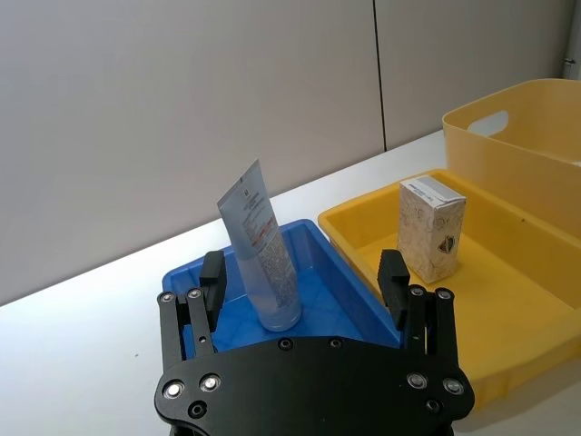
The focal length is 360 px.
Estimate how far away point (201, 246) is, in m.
0.53
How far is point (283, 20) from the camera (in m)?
0.48
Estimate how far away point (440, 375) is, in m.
0.11
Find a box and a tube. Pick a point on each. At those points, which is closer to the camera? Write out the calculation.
Box: pixel (431, 228), depth ≈ 35.0 cm
Tube: pixel (260, 248), depth ≈ 30.9 cm
Compare the depths: 30.9 < 35.0
Closer to the camera: tube
